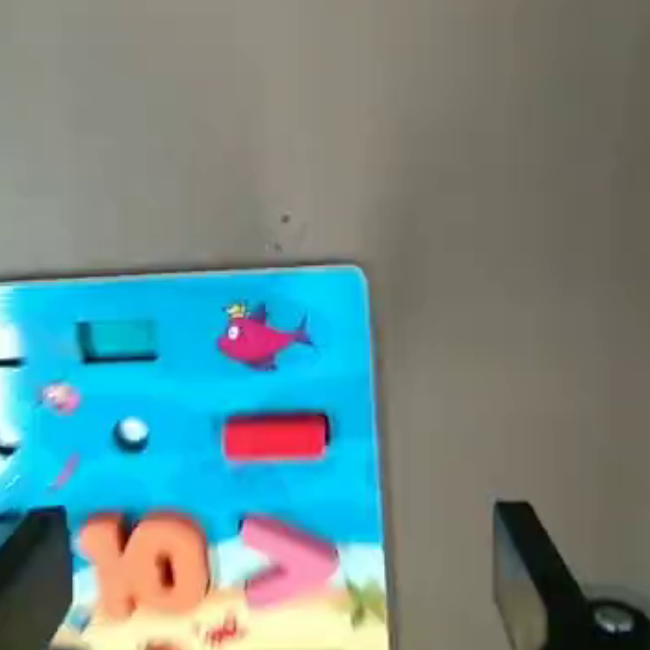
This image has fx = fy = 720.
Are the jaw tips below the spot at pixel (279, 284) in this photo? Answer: yes
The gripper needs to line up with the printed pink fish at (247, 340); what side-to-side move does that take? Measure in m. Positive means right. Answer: -0.017
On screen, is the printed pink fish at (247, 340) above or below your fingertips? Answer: above
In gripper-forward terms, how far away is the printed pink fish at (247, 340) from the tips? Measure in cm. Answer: 7.4
